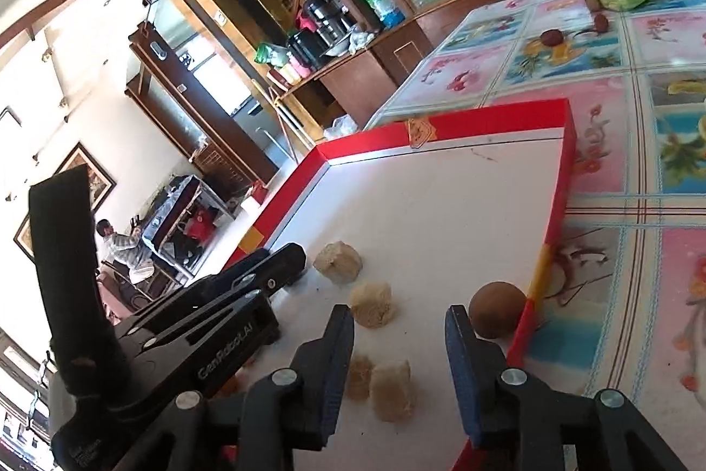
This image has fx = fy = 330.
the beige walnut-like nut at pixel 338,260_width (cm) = 3
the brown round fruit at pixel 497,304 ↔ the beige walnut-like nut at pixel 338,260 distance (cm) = 11
